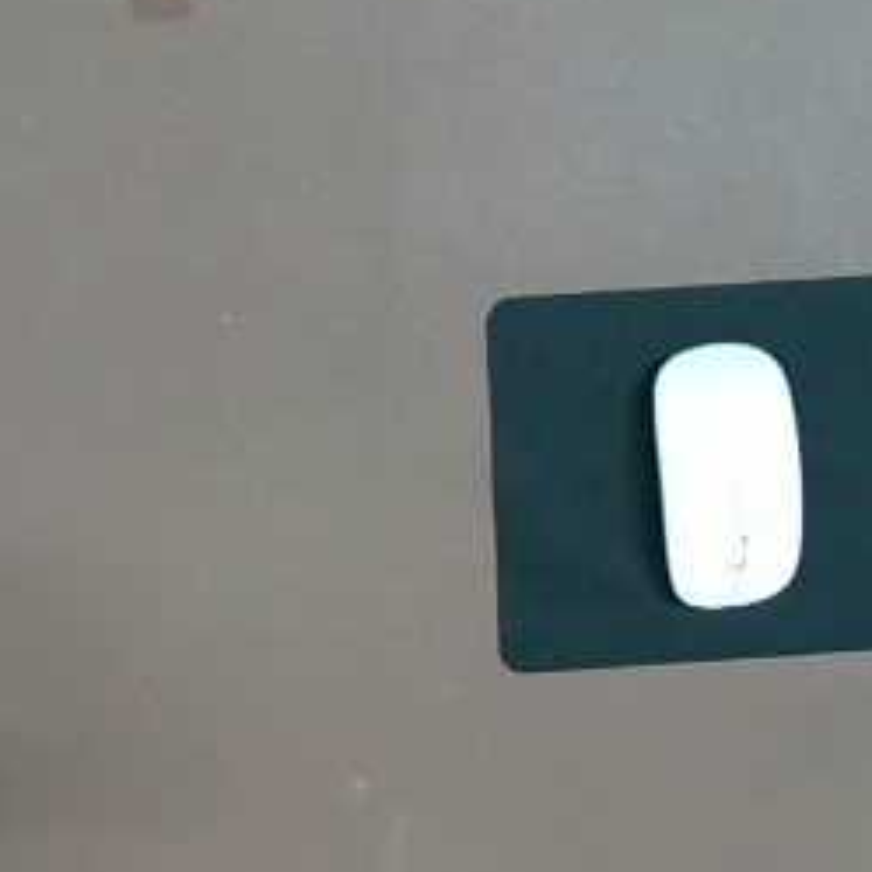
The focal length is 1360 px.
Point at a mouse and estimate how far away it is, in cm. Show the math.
Position in the image: (726, 474)
Endpoints: (719, 343), (739, 605)
Size in the image = sqrt((739 - 719)^2 + (605 - 343)^2) = 263 px
True size: about 11.1 cm
Distance = focal length * true size / size in the image = 1360 * 11.1 / 263 = 57.4 cm
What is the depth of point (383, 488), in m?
0.579
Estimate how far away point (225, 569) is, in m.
0.583
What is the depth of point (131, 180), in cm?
55.6
